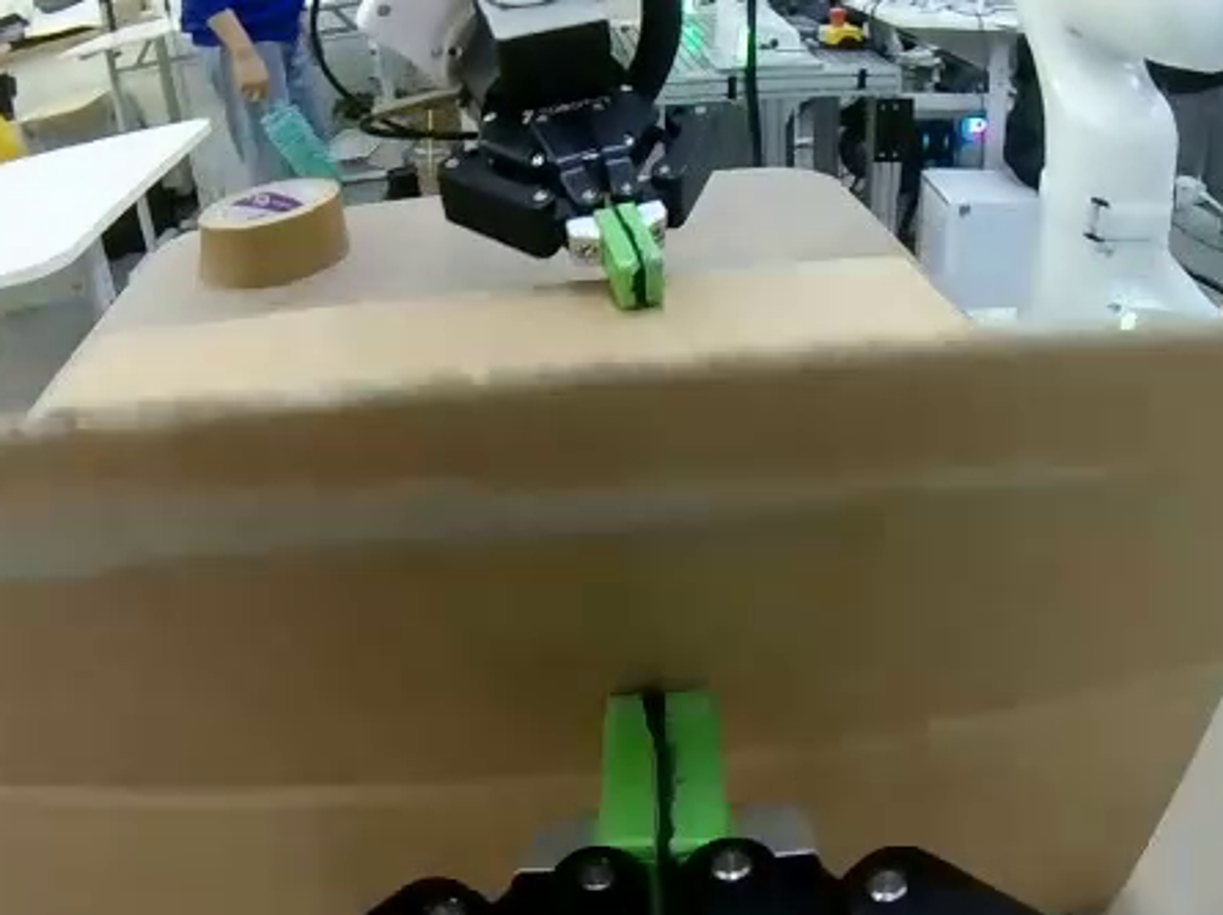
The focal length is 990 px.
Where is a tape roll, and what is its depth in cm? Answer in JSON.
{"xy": [270, 234], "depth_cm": 69.3}
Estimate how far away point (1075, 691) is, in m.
0.177
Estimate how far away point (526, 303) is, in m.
0.385
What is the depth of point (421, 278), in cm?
69.7
